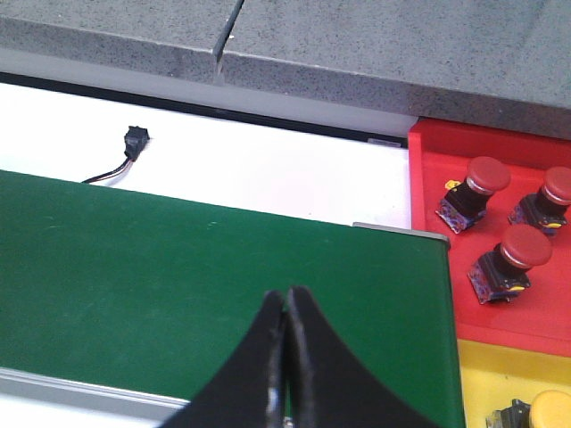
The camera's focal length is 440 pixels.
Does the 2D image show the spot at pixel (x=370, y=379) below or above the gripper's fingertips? In the 2D image, the spot at pixel (x=370, y=379) is below the gripper's fingertips.
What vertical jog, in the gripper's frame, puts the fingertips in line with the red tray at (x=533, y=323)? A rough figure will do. The gripper's vertical error to the red tray at (x=533, y=323), expressed in its own frame, is 16 centimeters down.
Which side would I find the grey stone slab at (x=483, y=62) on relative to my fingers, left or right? For alignment with the grey stone slab at (x=483, y=62), the direction of travel is right.
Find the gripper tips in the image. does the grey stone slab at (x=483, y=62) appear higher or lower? The grey stone slab at (x=483, y=62) is higher in the image.
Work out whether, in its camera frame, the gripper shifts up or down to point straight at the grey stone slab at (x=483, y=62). Judging by the wrist camera, the tool tip reaches alignment with the grey stone slab at (x=483, y=62) by moving up.
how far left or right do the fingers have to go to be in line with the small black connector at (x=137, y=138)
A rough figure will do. Seen from the wrist camera, the small black connector at (x=137, y=138) is offset from the fingertips by 16 centimeters left.
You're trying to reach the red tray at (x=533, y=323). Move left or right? Horizontally, the red tray at (x=533, y=323) is offset from the gripper to the right.
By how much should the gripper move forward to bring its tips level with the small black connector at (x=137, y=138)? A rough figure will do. Along the tool axis, the small black connector at (x=137, y=138) sits beyond the tool tip by 37 centimeters.
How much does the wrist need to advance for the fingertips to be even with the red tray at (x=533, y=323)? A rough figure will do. In the pointing direction, the distance still to close between the jaws and the red tray at (x=533, y=323) is 23 centimeters.
